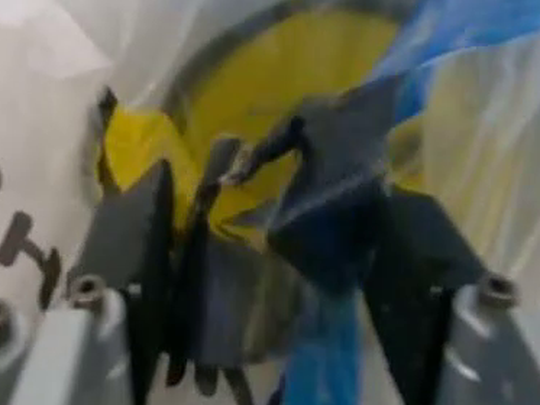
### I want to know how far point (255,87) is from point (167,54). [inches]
1.4 inches

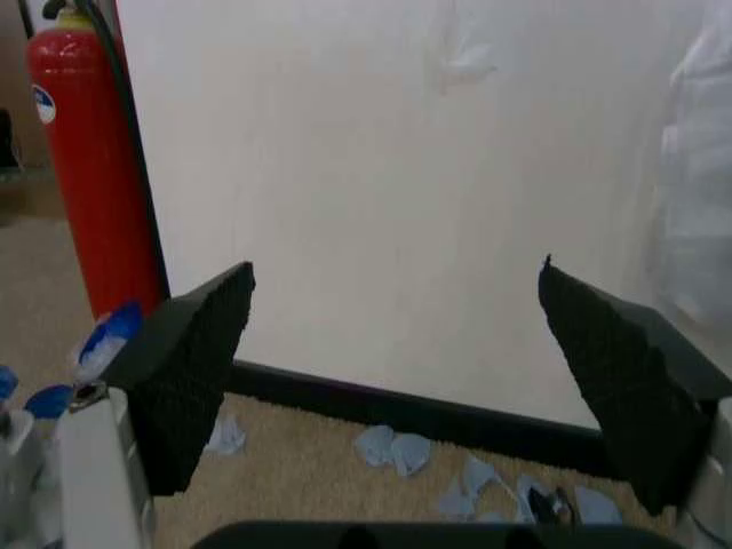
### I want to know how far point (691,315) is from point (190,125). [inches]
23.6 inches

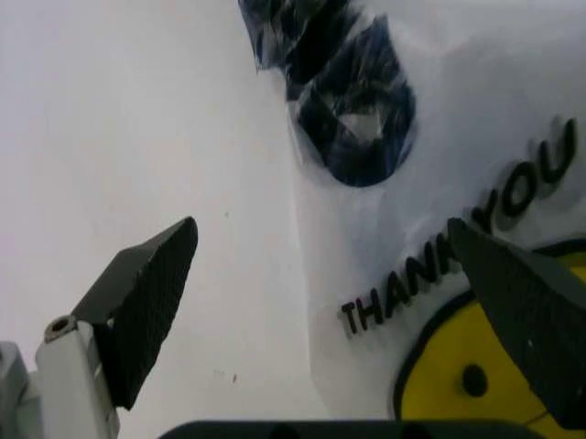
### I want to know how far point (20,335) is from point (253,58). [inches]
21.7 inches

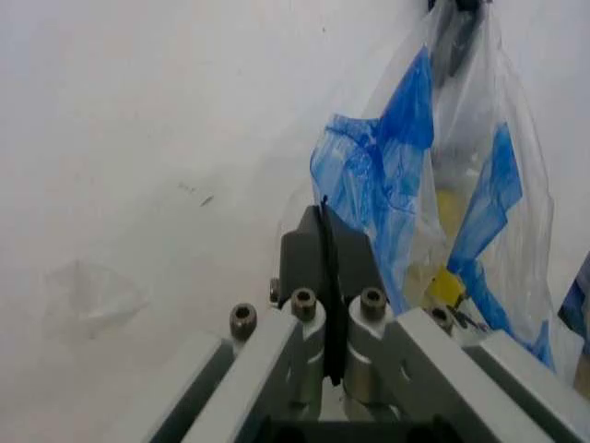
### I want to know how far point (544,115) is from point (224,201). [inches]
16.6 inches

